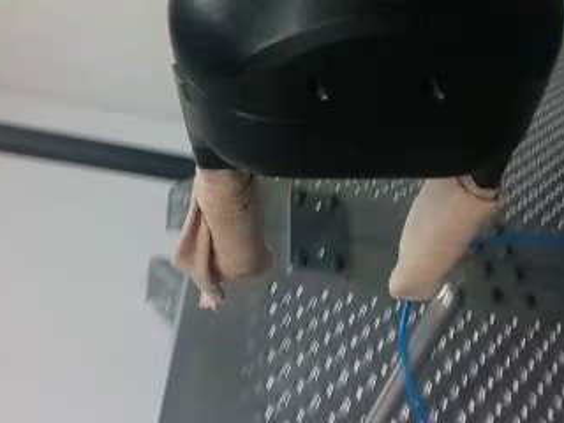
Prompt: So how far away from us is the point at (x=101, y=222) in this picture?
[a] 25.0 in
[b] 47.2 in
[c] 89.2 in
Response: [b]

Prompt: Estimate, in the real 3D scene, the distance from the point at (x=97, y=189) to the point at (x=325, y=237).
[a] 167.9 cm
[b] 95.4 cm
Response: [b]

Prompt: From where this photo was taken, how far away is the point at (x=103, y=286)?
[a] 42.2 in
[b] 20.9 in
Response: [a]

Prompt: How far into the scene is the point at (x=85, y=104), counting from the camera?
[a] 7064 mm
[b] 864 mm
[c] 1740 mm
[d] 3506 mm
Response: [c]

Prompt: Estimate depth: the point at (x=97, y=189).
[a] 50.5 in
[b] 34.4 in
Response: [a]

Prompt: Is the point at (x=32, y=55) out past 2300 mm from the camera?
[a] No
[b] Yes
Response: [a]

